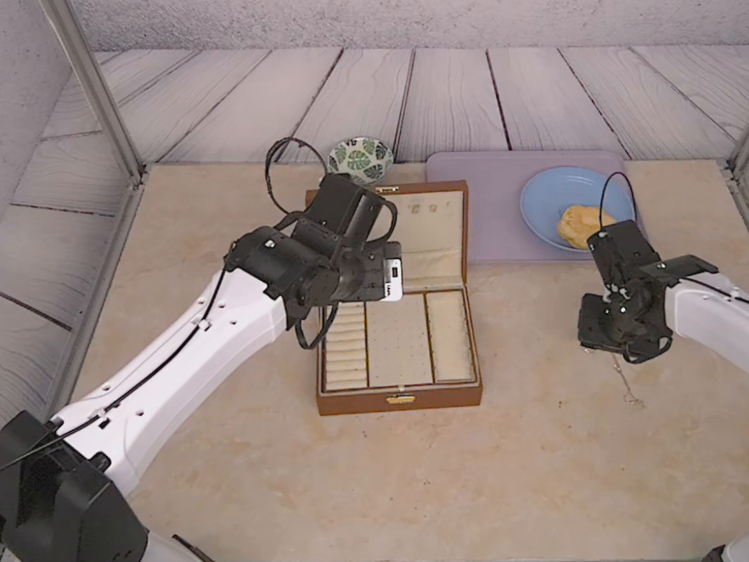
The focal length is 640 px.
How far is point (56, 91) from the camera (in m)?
1.02
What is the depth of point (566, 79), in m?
1.12
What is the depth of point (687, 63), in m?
1.10
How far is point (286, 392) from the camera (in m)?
0.94
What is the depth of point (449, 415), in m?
0.91
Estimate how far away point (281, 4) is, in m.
1.02
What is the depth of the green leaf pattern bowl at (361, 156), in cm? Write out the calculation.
Edge pixels: (332, 144), (390, 167)
Actual size ≈ 11.7 cm
Size in pixels = √((390 − 332)² + (167 − 144)²) = 62 px
Depth = focal length × actual size / size in pixels = 640 × 11.7 / 62 = 120.8 cm
